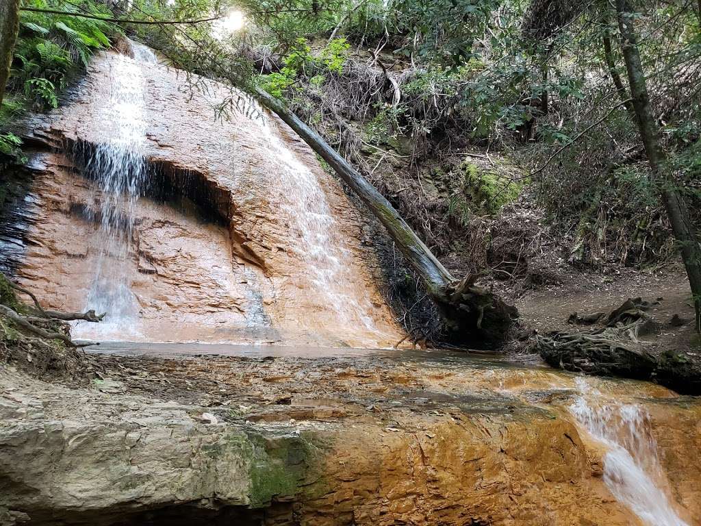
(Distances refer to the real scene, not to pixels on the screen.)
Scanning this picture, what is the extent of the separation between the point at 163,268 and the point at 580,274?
8.13 meters

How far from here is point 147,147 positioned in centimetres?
887

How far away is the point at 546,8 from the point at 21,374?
834 centimetres

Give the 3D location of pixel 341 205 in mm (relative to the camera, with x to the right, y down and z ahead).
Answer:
(-221, -1386, 10969)

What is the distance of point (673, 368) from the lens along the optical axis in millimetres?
4355

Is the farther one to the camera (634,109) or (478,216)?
(478,216)

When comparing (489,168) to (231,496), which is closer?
(231,496)

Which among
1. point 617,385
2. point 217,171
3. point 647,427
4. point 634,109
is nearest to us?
point 647,427

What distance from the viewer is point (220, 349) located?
220 inches

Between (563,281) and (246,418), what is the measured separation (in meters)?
8.81

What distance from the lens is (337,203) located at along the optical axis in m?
10.9

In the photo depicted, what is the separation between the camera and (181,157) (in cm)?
897

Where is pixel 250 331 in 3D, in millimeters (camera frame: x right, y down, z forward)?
(-1591, 1092, 7266)

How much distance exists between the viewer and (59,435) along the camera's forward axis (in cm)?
153

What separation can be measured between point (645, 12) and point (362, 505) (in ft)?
19.9

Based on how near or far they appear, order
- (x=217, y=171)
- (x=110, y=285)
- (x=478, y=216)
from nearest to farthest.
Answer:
(x=110, y=285) < (x=217, y=171) < (x=478, y=216)

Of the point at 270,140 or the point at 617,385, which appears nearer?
the point at 617,385

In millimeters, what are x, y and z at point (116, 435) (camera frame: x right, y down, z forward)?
(-837, 619, 1640)

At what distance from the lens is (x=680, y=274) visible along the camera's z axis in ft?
25.9

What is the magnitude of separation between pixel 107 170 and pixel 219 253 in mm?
2526

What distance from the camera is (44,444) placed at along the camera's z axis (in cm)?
148

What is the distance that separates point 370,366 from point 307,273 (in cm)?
468

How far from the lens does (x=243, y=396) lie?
2869mm
